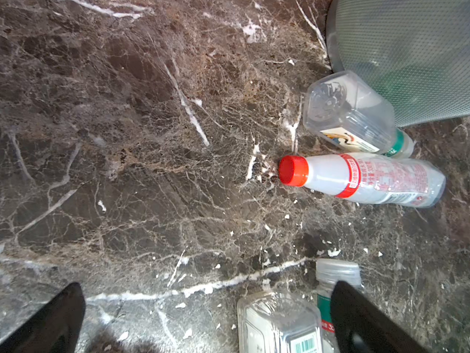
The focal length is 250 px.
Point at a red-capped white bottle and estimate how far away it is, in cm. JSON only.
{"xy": [370, 178], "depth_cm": 26.5}
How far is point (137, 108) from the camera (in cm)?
22.7
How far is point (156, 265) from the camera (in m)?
0.21
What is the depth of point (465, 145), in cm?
47.1
